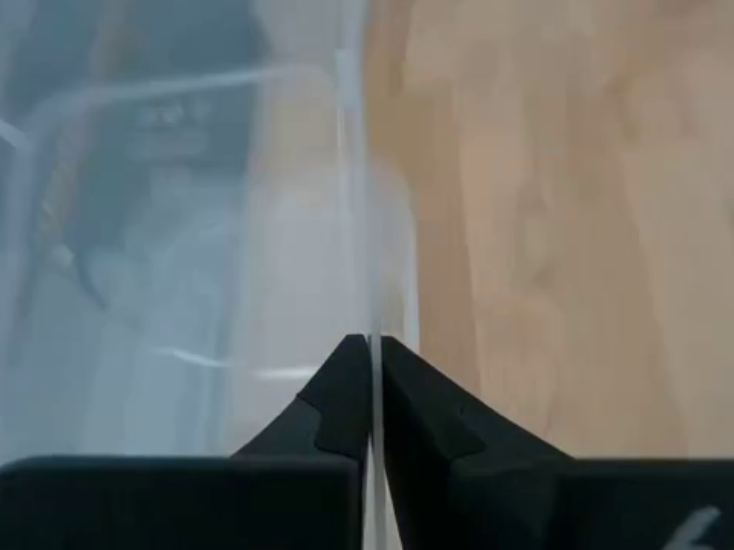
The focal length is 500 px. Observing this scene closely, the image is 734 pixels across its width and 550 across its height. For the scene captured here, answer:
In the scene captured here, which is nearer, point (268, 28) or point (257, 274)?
point (257, 274)

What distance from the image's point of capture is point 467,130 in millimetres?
338

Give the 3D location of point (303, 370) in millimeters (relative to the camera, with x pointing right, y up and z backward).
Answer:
(-38, -56, -289)

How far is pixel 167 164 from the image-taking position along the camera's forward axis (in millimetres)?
367

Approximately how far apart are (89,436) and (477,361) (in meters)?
0.239

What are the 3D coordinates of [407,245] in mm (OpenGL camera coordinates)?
(24, 18, -312)

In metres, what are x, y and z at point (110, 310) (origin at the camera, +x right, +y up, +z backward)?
(-0.176, -0.025, -0.326)

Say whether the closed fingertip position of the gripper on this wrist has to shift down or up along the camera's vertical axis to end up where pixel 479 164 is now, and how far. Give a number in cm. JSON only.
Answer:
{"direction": "up", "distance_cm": 9.1}

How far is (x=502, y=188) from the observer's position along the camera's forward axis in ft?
1.035

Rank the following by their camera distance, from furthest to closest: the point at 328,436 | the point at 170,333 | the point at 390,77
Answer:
1. the point at 390,77
2. the point at 170,333
3. the point at 328,436

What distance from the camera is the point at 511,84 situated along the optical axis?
346mm

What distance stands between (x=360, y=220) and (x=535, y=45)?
6.98 inches

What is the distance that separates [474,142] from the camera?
0.333 meters

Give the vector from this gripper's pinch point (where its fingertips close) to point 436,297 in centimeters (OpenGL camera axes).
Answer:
(3.9, 0.7, -18.5)

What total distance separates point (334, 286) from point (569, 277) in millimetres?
135

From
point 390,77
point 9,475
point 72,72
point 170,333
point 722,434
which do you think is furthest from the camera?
point 72,72

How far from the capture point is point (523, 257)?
0.967 feet

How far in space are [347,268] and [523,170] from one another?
125 mm

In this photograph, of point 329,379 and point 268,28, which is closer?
point 329,379

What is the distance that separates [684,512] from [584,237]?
0.277 metres

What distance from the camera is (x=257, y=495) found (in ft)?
0.112

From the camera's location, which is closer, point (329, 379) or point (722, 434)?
point (329, 379)

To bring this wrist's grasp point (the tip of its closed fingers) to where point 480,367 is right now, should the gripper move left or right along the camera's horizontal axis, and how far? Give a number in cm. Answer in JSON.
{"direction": "right", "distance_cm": 6.0}

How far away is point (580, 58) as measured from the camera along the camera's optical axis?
0.343 metres

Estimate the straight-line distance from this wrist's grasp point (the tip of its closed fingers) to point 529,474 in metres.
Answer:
0.068

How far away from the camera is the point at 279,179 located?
1.143ft

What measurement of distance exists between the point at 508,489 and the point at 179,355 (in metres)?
0.292
